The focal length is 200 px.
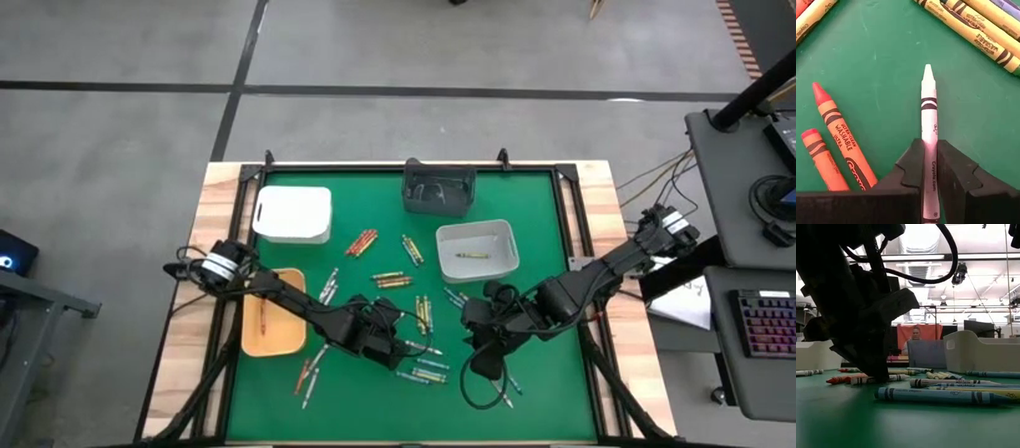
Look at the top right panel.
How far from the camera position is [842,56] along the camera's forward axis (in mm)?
119

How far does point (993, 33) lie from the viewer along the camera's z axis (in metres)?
0.117

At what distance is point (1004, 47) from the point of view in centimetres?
11.7

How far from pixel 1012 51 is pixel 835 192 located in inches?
4.73

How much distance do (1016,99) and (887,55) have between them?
0.080 metres

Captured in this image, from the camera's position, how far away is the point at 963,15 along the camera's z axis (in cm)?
12.0

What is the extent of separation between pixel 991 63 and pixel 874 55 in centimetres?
7.0

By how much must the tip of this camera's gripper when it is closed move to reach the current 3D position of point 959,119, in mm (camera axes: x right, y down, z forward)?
(17, -16, 4)

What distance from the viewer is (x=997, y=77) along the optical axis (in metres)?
0.118

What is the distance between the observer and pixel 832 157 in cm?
10.7

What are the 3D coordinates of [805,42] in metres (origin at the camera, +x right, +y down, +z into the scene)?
(-0.061, -0.041, 0.121)

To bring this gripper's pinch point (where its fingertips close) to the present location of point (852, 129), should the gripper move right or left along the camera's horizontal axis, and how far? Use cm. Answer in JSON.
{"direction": "left", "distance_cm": 4.3}

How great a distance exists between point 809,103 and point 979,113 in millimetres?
96

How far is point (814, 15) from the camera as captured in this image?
11.8 centimetres

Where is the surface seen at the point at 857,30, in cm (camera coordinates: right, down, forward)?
(-3.0, -4.9, 12.3)

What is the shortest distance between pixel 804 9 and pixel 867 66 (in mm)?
52

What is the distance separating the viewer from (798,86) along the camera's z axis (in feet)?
0.378

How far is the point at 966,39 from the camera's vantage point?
121 millimetres

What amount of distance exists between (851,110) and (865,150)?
0.024 metres

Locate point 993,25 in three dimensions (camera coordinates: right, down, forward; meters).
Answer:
(0.051, -0.052, 0.118)

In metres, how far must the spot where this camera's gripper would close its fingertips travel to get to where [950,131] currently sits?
0.014
